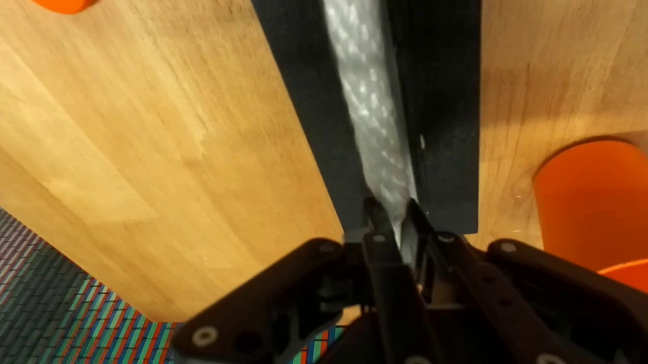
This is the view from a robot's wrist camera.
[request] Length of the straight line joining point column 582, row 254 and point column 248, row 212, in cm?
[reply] 21.8 cm
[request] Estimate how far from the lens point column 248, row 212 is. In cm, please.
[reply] 29.4 cm
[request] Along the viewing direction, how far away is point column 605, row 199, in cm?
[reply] 17.7 cm
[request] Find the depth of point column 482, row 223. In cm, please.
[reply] 27.3 cm
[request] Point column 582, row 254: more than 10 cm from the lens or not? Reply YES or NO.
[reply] YES
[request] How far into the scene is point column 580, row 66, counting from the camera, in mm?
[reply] 179 mm
